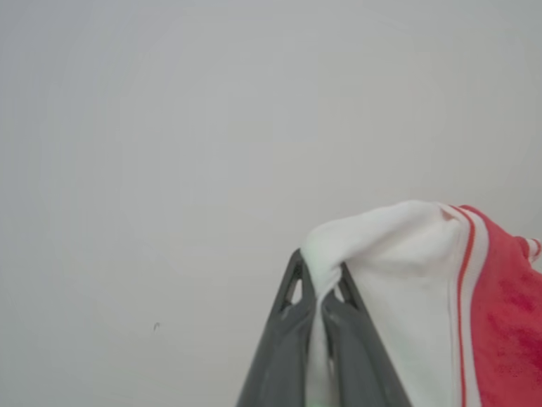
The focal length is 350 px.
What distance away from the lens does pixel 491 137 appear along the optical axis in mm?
390

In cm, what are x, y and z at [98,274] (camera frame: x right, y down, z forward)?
(-17.7, 7.3, 37.8)

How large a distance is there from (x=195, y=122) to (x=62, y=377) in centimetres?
30.4

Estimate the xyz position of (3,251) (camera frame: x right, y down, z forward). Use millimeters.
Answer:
(-265, 48, 370)

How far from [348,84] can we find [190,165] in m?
0.20

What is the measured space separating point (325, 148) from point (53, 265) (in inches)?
12.13

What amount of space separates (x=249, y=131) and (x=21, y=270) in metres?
0.27

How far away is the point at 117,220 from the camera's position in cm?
37.5

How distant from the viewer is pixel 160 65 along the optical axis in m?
0.37

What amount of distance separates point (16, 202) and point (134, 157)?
0.12 meters

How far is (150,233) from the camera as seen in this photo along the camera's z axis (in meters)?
0.38

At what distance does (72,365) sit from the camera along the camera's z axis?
383mm

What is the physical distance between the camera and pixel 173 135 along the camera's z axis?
0.38 metres

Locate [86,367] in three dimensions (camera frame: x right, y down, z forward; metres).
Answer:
(-0.194, 0.174, 0.385)

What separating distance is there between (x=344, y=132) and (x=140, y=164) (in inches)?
8.70

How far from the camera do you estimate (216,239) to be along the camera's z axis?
1.276 ft

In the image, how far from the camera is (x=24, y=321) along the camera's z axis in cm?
37.7

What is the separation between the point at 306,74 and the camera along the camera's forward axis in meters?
0.38
